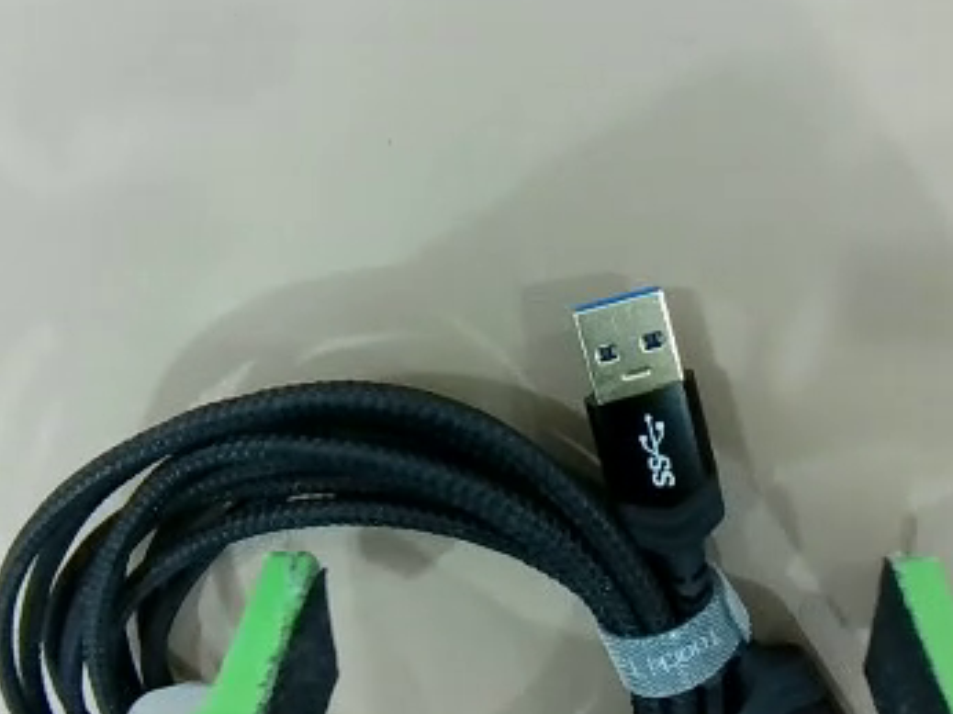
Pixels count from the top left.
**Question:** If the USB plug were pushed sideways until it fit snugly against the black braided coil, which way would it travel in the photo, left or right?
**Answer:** left

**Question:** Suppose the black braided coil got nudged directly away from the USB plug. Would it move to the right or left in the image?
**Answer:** left

